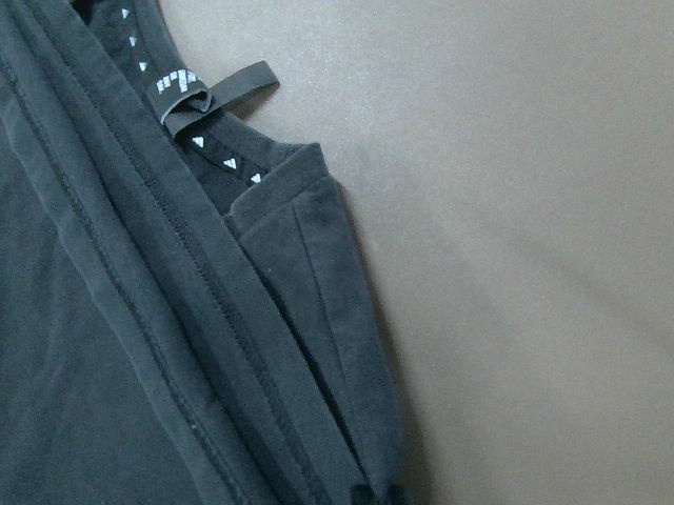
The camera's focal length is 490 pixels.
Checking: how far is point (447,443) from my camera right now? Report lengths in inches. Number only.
7.2
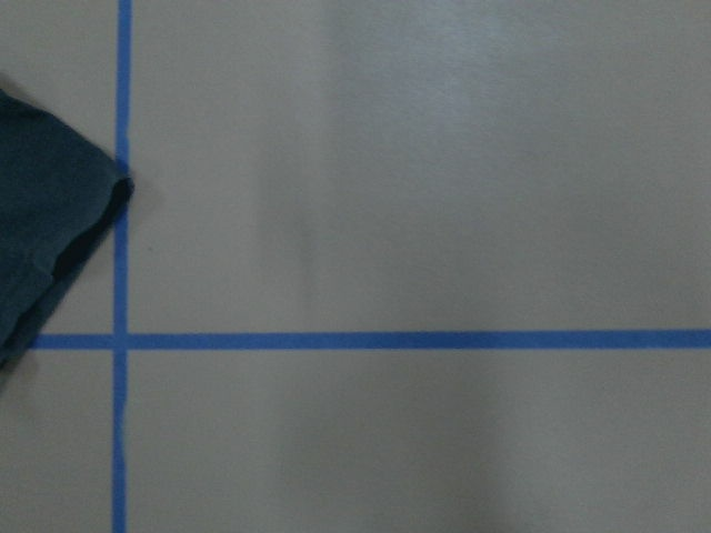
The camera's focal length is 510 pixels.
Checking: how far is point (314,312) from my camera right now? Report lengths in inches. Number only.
12.1
